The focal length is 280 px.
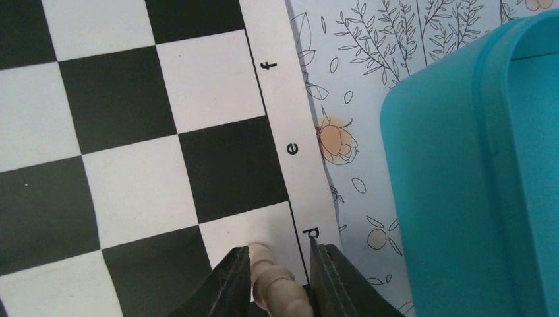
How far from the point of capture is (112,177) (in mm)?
110

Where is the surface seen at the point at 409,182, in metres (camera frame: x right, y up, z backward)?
(0.052, -0.009, -0.113)

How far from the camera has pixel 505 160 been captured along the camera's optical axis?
0.071 metres

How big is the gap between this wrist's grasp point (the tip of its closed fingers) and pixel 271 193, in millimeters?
31

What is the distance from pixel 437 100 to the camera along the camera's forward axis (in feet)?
0.295

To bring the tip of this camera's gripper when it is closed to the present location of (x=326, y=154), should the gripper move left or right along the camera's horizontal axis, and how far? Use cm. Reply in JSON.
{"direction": "right", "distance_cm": 1.8}

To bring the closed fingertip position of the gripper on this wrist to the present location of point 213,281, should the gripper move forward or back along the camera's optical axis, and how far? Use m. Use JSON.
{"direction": "back", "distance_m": 0.028}

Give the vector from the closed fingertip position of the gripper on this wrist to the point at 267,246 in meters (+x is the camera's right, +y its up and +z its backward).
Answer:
(-0.007, -0.002, -0.023)

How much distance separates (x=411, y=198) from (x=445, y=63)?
5.2 cm

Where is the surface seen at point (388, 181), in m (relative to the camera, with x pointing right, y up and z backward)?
(0.049, -0.009, -0.128)

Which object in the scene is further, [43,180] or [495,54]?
[43,180]

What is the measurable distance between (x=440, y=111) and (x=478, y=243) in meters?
0.041

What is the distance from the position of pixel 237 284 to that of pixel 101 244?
73mm

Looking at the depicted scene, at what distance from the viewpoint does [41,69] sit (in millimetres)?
108

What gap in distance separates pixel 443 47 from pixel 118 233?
16.5 cm

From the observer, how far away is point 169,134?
0.374 feet

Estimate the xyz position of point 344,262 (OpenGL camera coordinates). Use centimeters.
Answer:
(1.7, -2.7, -7.5)

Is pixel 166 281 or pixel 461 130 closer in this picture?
pixel 461 130

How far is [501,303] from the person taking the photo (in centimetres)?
7.9

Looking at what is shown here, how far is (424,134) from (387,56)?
50mm

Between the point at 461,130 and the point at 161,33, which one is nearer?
the point at 461,130

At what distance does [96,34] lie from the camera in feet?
0.364

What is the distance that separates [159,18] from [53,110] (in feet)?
0.180

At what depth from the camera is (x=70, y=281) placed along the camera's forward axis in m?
0.107

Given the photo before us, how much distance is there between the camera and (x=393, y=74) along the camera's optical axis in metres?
0.130
